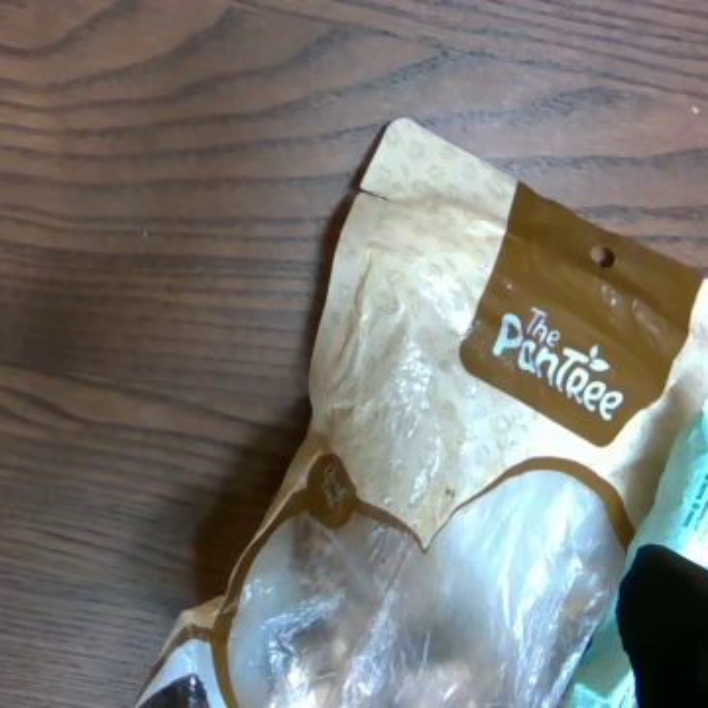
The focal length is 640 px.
forward reach from fingertips to the tan Pantree snack bag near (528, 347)	94 millimetres
required lateral move for the tan Pantree snack bag	right
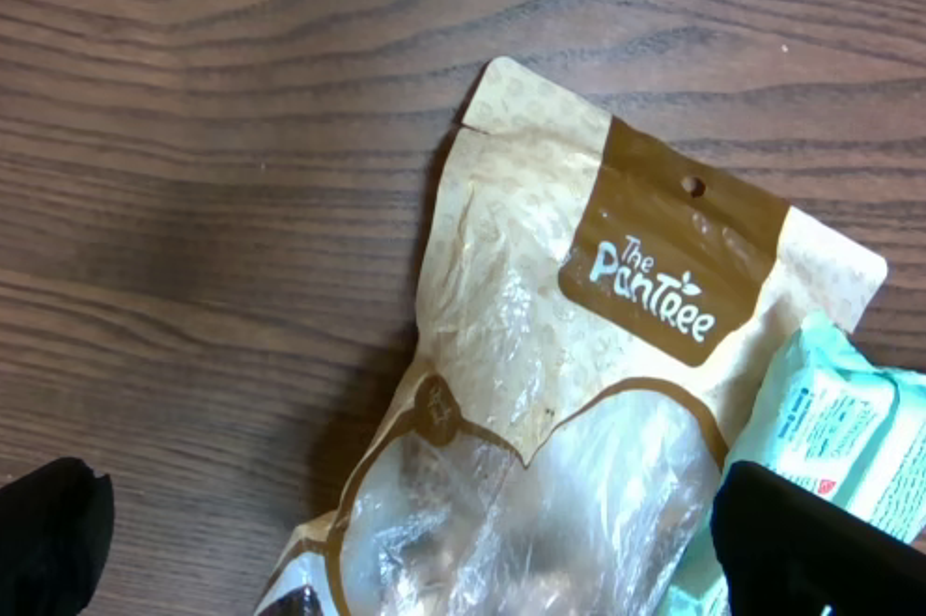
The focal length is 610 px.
forward reach from fingertips to the tan Pantree snack bag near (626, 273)	94 millimetres
required lateral move for the teal wipes pack	right
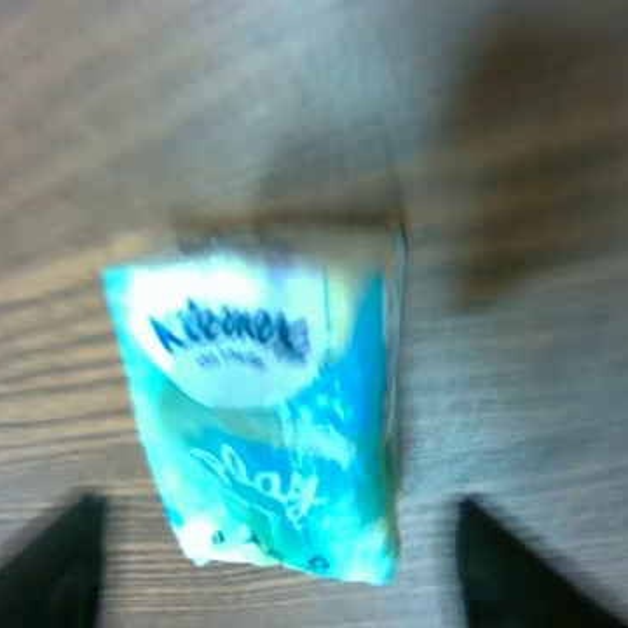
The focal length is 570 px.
forward reach from fingertips to the Kleenex pack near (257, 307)	13 millimetres
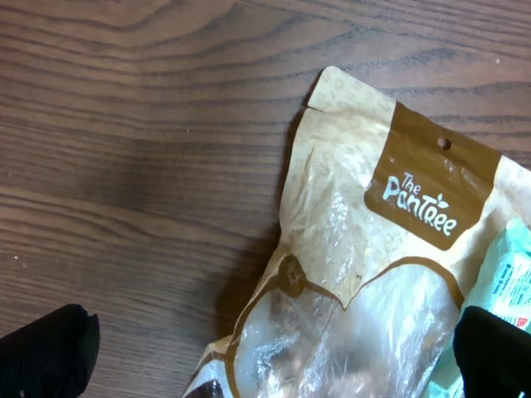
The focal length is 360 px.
forward reach from fingertips to the tan Pantree snack bag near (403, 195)	94 millimetres
